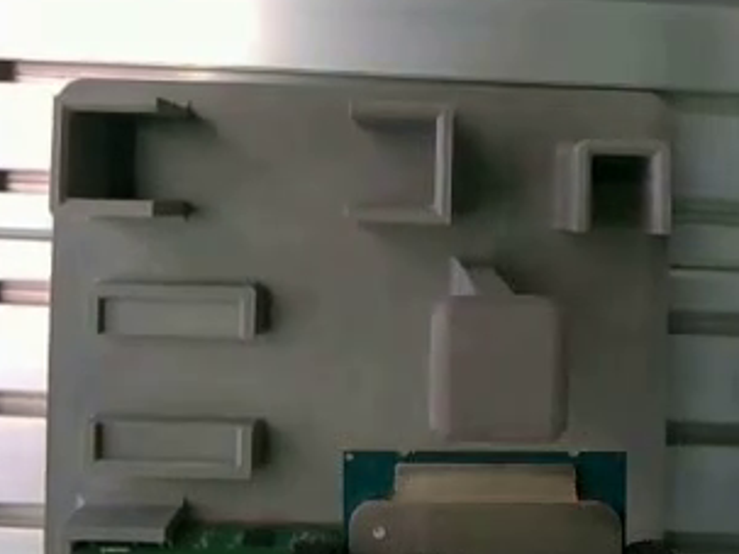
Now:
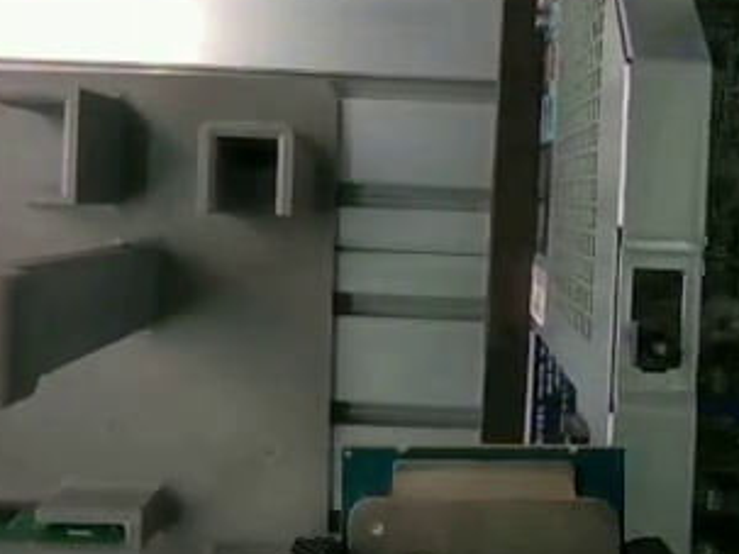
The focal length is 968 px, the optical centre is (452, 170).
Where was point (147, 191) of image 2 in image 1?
[480, 208]
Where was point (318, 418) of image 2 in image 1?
[657, 438]
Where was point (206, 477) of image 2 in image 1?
hidden
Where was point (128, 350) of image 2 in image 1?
hidden
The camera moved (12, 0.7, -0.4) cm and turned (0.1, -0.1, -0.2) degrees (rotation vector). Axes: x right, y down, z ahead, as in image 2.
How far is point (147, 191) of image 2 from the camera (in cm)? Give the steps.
Same point in image 1: (480, 208)
Lens distortion: small
With the camera's turn undone = (480, 208) rotated by (-0.1, 0.1, 0.2) degrees = (482, 210)
Shift in x = 482 - 147 = 335 px
Pixels from centre = 482 - 452 = 30 px
Depth = (focal length · move right - pixels from centre · move ahead) / shift = (968 · 12 - 30 · (-0.4)) / 335 = (11616 - (-12)) / 335 = 11628 / 335 = 34.7 cm
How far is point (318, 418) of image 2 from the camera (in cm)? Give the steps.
Same point in image 1: (657, 438)
Lens distortion: small
With the camera's turn undone = (657, 438) rotated by (-0.1, 0.1, 0.2) degrees = (658, 441)
Shift in x = 658 - 318 = 340 px
Pixels from centre = 658 - 452 = 206 px
Depth = (focal length · move right - pixels from centre · move ahead) / shift = (968 · 12 - 206 · (-0.4)) / 340 = (11616 - (-82.4)) / 340 = 11698.4 / 340 = 34.4 cm
